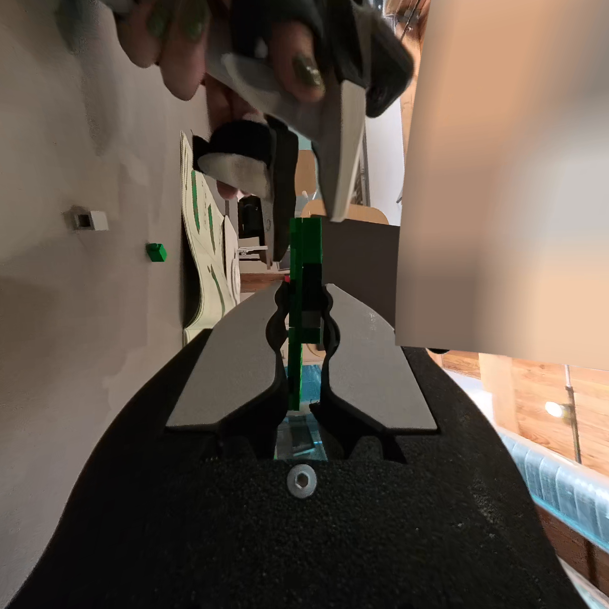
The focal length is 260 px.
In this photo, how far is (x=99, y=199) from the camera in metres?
0.12

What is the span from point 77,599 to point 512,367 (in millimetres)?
3840

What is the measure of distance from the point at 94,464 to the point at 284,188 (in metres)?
0.16

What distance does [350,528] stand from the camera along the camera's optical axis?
43 millimetres

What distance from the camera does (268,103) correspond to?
10.4 cm

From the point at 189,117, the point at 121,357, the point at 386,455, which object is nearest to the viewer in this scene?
the point at 386,455

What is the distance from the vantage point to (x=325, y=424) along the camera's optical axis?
76 millimetres

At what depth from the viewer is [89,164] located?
11.9cm

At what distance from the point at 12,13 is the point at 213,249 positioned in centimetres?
27.8

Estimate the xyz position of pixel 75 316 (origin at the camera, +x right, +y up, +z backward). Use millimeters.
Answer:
(-95, -5, -106)

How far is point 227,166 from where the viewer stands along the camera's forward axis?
15.4 centimetres

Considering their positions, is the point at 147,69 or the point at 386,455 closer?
the point at 386,455

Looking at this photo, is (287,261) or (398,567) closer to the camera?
(398,567)

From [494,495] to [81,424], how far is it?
0.14 meters

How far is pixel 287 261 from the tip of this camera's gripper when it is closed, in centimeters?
300.4

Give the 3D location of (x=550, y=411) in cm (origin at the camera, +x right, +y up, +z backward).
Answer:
(232.0, -101.3, -241.0)

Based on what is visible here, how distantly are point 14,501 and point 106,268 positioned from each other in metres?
0.09

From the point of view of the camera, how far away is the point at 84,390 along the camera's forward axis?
0.11m

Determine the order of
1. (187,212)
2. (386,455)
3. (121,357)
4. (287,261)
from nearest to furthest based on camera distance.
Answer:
(386,455)
(121,357)
(187,212)
(287,261)

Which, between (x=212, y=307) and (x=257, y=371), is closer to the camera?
(x=257, y=371)

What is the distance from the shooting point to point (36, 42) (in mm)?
93

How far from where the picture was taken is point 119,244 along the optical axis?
14.0 centimetres

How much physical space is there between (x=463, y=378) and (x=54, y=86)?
4.27 metres

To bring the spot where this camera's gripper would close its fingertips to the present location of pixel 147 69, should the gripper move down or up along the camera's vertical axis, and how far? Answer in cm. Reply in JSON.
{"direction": "up", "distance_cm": 15.8}

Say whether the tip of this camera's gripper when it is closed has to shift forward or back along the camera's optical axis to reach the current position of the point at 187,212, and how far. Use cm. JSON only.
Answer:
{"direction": "forward", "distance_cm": 11.0}

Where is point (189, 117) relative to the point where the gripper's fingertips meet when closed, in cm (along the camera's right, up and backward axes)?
(-12.5, 19.3, -13.4)

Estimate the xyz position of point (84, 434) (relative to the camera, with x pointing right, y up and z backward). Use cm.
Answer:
(-9.4, -5.5, -10.8)
